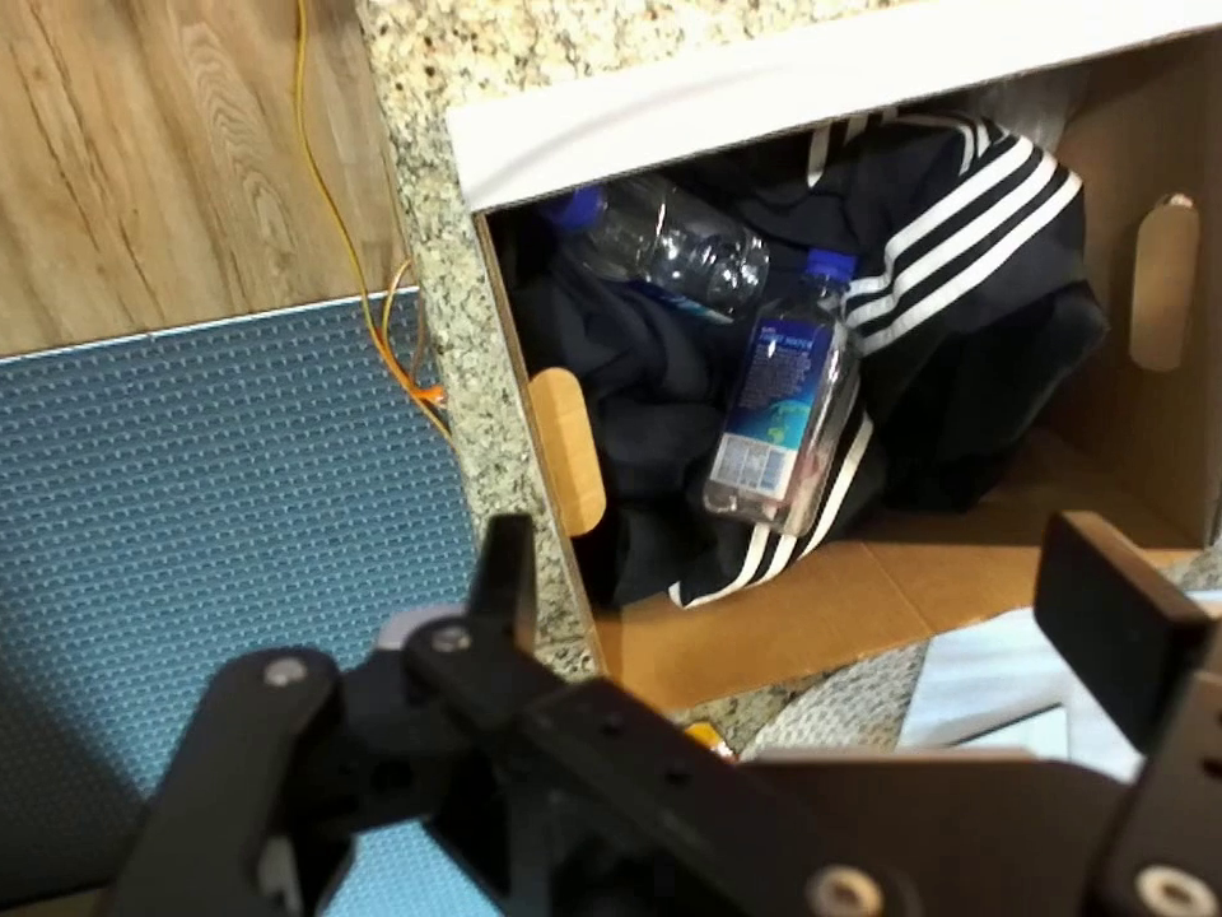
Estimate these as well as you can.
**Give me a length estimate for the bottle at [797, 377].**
6.4 inches

